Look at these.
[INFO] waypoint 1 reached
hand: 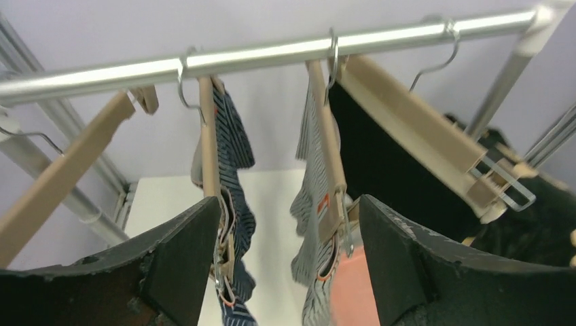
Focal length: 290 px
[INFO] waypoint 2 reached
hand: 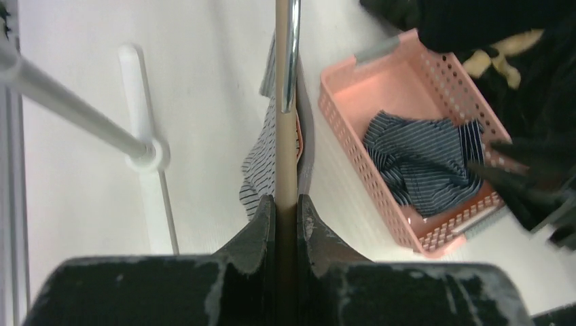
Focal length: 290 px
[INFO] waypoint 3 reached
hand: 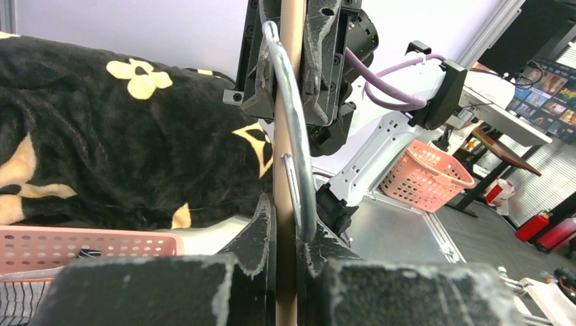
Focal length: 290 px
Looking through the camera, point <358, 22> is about 27.2 cm away.
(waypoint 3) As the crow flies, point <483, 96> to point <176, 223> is 102.4 cm.
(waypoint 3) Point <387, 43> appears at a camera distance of 74.8 cm.
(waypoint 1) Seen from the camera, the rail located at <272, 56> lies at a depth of 23.2 cm.
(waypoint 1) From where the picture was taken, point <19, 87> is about 20.0 cm away.
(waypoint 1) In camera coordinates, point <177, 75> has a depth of 22.2 cm.
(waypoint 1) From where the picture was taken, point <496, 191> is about 26.1 cm away.
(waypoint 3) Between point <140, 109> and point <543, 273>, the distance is 417.8 cm.
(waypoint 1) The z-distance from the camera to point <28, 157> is 23.9 cm.
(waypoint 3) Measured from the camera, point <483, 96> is 98.0 cm away.
